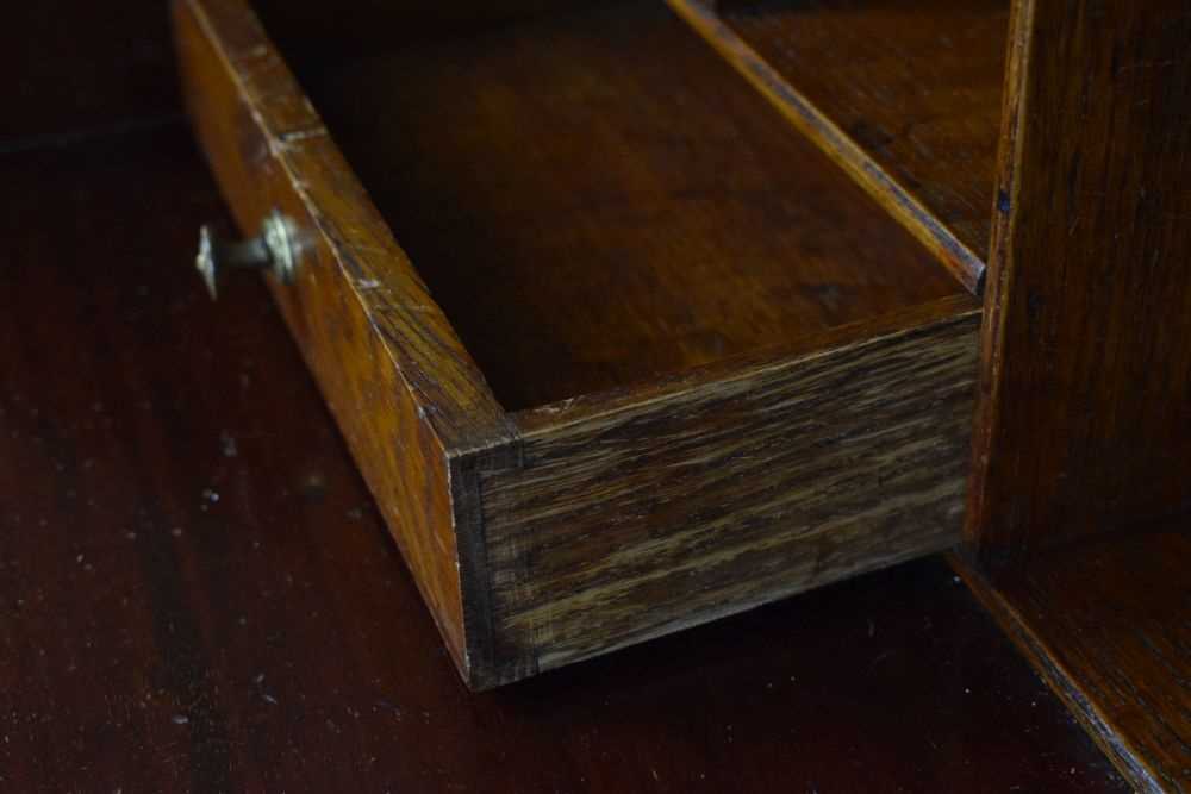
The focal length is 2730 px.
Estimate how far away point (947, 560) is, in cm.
44.4
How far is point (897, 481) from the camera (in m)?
0.423
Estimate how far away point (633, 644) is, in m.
0.424
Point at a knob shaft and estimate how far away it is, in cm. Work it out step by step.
Pixel: (248, 252)
Endpoints: (194, 264), (295, 243)
Size in pixels = sqrt((295 - 194)^2 + (264 - 243)^2) = 103 px
Actual size: about 1.8 cm
Distance = focal length * actual size / size in pixels = 2730 * 1.8 / 103 = 47.7 cm
